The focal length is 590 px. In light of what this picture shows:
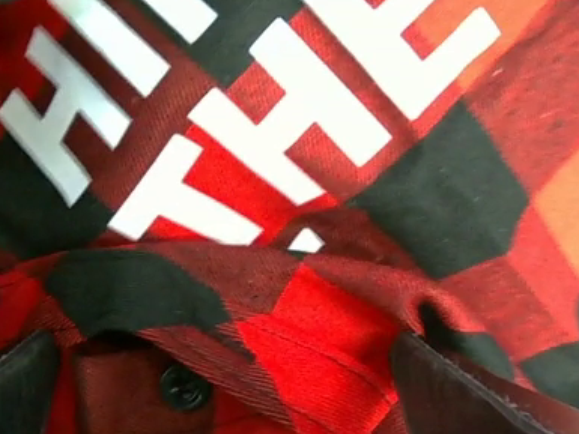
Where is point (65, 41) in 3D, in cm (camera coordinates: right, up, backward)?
(-5.3, 4.1, -13.7)

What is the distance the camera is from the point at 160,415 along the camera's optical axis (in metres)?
0.140

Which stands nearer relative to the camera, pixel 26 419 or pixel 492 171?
pixel 26 419

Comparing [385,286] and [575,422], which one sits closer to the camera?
[575,422]

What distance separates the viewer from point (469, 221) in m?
0.147

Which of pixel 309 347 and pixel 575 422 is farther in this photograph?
pixel 309 347

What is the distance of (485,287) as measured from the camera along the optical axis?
15.3 centimetres

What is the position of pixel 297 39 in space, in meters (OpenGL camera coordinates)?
(0.001, 0.038, -0.132)

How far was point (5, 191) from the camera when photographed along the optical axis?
143 millimetres

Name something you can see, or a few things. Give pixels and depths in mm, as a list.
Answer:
- shirt (247, 89): 133 mm

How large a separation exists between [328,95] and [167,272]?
0.055 m

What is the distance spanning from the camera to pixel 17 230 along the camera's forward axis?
14.2 centimetres

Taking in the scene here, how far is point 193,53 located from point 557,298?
0.367ft

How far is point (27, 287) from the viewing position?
0.440 ft

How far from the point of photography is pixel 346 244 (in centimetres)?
15.0

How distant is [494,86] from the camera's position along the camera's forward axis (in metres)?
0.140

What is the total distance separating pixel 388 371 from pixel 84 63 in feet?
0.342

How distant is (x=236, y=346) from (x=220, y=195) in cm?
3.6
